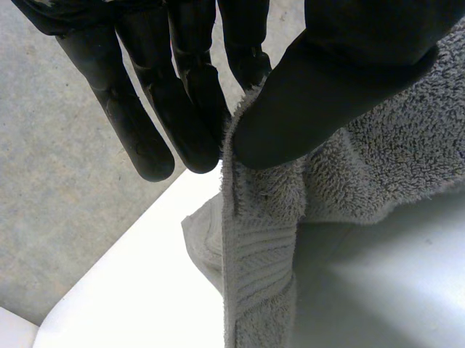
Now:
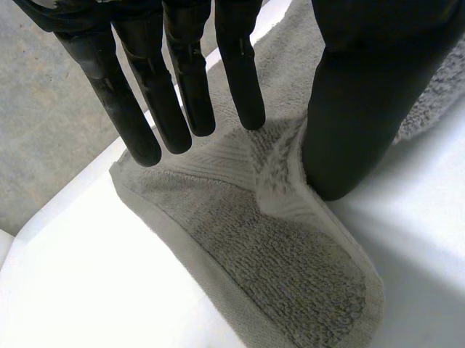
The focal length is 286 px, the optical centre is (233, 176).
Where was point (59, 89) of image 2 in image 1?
[82, 189]
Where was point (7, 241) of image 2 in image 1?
[32, 331]
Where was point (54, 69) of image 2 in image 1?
[78, 172]
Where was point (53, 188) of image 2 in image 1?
[75, 276]
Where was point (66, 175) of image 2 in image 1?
[87, 262]
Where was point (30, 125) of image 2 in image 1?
[56, 222]
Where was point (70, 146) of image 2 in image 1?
[90, 237]
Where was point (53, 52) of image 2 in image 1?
[78, 159]
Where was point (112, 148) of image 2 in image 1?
[127, 236]
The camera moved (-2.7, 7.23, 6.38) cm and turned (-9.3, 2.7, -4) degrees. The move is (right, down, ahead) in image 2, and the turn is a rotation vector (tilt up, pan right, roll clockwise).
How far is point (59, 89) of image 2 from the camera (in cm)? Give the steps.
Same point in image 1: (82, 189)
Lens distortion: small
Corrected for the turn = (82, 189) rotated by (9.3, -2.7, 4) degrees = (64, 131)
Shift in y = 131 − 89 = 42 px
Pixels from centre = 131 − 176 = -45 px
Depth = (focal length × move down − pixels from centre × move ahead) / shift = (286 × 7.23 − (-45) × 6.38) / 42 = (2067.78 − (-287.1)) / 42 = 2354.88 / 42 = 56.1 cm
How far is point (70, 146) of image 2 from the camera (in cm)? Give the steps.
Same point in image 1: (90, 237)
Lens distortion: small
Corrected for the turn = (90, 237) rotated by (9.3, -2.7, 4) degrees = (73, 180)
Shift in y = 180 − 146 = 34 px
Pixels from centre = 180 − 176 = 4 px
Depth = (focal length × move down − pixels from centre × move ahead) / shift = (286 × 7.23 − 4 × 6.38) / 34 = (2067.78 − 25.52) / 34 = 2042.26 / 34 = 60.1 cm
